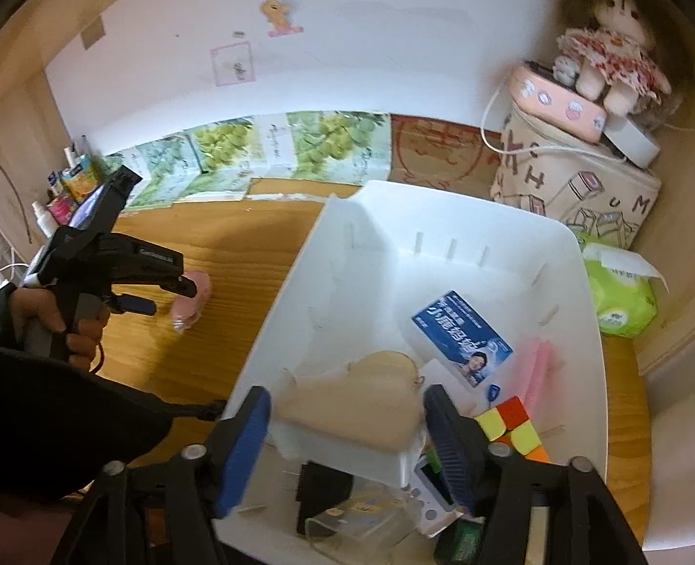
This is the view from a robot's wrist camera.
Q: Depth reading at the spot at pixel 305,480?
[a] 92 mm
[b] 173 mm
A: [b] 173 mm
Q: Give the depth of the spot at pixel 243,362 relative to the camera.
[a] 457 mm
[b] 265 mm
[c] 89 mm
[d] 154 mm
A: [b] 265 mm
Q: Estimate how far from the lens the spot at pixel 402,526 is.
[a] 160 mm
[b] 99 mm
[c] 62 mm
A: [a] 160 mm
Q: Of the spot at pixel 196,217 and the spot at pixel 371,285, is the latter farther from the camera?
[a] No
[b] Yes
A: [a] No
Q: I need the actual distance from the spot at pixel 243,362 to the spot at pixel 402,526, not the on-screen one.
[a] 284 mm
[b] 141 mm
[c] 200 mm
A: [c] 200 mm
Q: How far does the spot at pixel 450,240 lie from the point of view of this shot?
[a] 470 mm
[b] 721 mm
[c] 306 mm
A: [c] 306 mm
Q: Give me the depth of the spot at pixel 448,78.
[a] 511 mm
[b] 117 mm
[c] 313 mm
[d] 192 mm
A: [c] 313 mm
